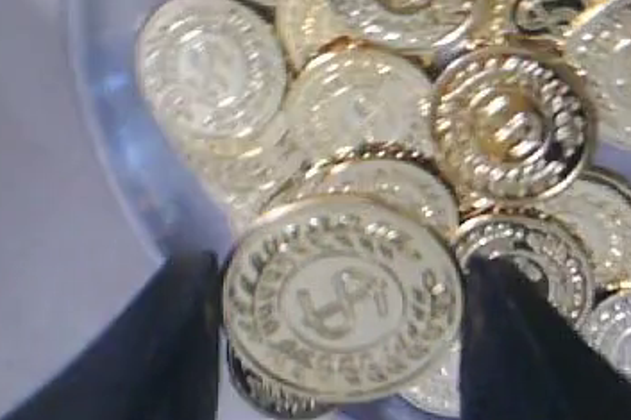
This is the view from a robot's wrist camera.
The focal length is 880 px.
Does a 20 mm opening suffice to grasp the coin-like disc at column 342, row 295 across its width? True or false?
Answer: false
